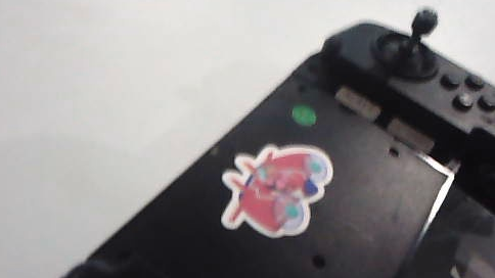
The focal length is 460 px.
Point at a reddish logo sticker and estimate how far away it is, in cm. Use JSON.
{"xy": [275, 185], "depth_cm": 16.8}
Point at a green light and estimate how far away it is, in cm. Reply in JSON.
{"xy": [303, 113], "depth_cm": 19.2}
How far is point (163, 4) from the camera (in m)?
0.24
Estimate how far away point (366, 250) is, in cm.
16.2
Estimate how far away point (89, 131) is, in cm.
18.8
